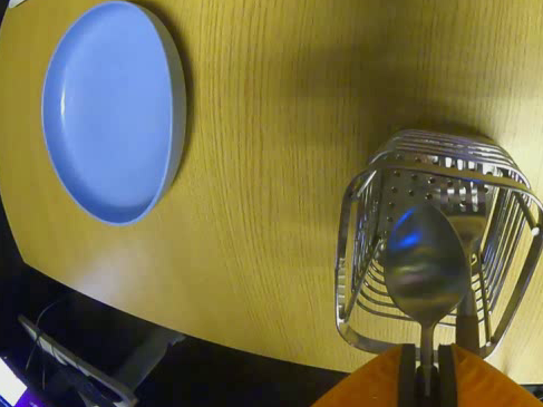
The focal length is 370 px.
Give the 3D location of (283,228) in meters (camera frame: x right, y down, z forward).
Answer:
(0.009, 0.021, 0.280)

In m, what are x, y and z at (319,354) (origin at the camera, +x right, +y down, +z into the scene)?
(0.035, 0.165, 0.328)

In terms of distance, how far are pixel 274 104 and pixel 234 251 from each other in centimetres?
14.3

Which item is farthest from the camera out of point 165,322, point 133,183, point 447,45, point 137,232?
point 165,322

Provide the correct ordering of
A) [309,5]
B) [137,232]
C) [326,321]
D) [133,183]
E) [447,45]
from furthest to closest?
1. [137,232]
2. [133,183]
3. [326,321]
4. [309,5]
5. [447,45]

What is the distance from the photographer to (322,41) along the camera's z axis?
0.213 m

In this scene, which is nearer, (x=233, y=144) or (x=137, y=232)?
(x=233, y=144)

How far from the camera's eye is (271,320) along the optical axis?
33.3cm

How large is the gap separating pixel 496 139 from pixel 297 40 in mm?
149

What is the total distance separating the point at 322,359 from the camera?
0.330m

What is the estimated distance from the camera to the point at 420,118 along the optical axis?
20.2cm

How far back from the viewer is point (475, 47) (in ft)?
0.556

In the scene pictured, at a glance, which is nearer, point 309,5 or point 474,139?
point 474,139

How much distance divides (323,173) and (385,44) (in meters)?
0.105

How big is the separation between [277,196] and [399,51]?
0.143m

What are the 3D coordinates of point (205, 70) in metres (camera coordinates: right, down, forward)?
(-0.058, -0.110, 0.261)

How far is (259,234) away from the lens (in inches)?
11.55

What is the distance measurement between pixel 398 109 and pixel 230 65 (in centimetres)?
12.8

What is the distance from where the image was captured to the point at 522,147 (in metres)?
0.177

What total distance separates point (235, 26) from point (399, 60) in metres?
0.124

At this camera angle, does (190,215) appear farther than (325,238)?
Yes

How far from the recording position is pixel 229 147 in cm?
27.5

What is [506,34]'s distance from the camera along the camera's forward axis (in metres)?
0.157
